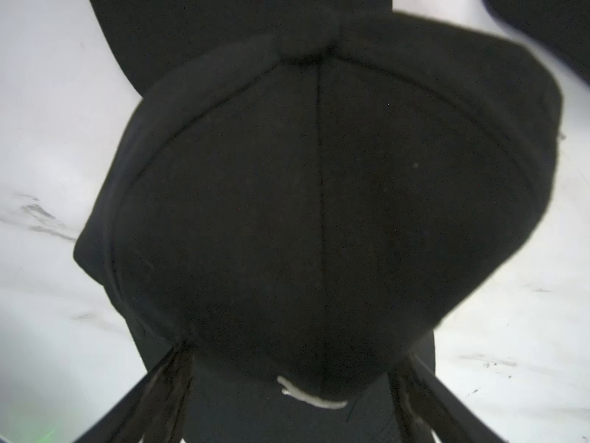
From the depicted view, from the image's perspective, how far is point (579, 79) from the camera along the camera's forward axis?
15.7cm

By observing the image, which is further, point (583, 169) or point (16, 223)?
point (583, 169)

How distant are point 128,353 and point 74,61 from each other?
15.4 cm

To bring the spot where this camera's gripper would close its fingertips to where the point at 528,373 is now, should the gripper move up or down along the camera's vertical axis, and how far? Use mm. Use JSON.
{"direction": "down", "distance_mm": 52}

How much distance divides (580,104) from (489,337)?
153 millimetres

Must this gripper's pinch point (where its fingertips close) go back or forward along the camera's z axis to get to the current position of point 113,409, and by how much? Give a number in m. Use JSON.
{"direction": "back", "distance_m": 0.031}

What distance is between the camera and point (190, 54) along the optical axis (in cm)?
12.7

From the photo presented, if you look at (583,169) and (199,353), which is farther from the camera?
(583,169)

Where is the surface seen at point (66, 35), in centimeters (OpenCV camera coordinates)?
(-11.9, -9.1, 12.5)

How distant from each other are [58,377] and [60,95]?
0.486 feet

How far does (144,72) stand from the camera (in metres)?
0.129

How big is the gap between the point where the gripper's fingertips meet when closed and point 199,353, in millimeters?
36

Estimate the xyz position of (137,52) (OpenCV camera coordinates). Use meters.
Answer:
(-0.083, -0.083, 0.128)

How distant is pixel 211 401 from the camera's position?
15.5 centimetres

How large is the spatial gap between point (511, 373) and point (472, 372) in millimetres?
30

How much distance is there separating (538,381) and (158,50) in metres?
0.314

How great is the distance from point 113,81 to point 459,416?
7.56 inches

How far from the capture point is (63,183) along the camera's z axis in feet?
0.435

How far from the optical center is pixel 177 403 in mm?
84

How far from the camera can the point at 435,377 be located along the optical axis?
7.5cm

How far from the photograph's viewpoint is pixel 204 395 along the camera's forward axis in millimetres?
154

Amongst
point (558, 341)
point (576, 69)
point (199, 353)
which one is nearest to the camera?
point (199, 353)

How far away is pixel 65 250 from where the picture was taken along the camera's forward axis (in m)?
0.136

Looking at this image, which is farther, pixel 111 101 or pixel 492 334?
pixel 492 334

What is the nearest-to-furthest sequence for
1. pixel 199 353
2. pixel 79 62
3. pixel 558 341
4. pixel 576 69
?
pixel 199 353
pixel 79 62
pixel 576 69
pixel 558 341

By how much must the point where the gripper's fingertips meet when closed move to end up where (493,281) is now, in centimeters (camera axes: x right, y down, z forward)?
(13.4, -1.1, 7.2)

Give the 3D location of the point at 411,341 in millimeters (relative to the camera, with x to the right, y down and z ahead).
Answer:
(42, 41, 92)
